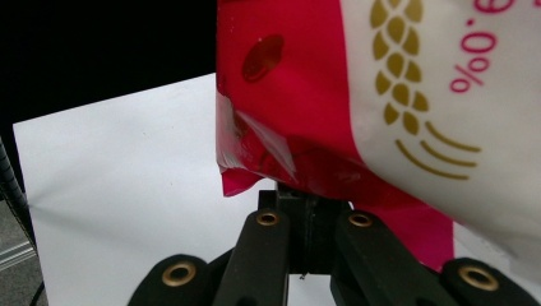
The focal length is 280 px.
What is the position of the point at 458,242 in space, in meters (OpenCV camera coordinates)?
(0.132, 0.062, 0.192)

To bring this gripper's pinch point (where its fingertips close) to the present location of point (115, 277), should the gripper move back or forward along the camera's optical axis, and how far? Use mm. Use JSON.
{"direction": "forward", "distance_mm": 65}

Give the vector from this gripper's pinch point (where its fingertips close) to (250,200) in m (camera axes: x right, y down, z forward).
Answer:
(-0.024, 0.030, 0.114)

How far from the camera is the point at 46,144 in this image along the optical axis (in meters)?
0.300

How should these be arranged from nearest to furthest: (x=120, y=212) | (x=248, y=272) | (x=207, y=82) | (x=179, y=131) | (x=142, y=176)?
(x=248, y=272), (x=120, y=212), (x=142, y=176), (x=179, y=131), (x=207, y=82)

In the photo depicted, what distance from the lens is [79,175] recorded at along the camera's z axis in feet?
0.844

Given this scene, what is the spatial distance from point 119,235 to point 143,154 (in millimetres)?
98

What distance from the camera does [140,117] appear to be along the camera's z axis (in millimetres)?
341

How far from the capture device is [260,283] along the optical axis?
2.07 inches

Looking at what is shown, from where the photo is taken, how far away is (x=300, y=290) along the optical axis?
168 millimetres

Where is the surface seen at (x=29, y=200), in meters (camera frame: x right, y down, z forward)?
(-0.203, 0.040, 0.233)

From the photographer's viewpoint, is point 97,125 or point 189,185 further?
point 97,125

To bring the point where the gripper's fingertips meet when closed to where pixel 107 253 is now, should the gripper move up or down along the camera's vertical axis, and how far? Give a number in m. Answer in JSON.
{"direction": "down", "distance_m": 0.061}

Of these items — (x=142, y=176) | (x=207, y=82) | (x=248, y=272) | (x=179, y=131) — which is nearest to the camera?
(x=248, y=272)

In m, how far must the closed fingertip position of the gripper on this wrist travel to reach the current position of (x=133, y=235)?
0.151

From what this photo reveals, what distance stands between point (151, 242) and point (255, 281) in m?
0.170

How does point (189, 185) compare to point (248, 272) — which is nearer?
point (248, 272)

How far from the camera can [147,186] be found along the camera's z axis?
0.243 meters

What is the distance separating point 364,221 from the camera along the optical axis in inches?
2.99

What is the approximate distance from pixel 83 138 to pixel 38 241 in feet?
0.465

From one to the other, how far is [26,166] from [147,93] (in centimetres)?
17.3

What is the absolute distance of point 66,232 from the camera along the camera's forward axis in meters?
0.206

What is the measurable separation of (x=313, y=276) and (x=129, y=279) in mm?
117

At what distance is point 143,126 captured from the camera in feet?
1.059

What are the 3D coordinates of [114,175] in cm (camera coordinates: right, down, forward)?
(-14.4, 2.0, 25.6)

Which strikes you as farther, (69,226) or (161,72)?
(161,72)
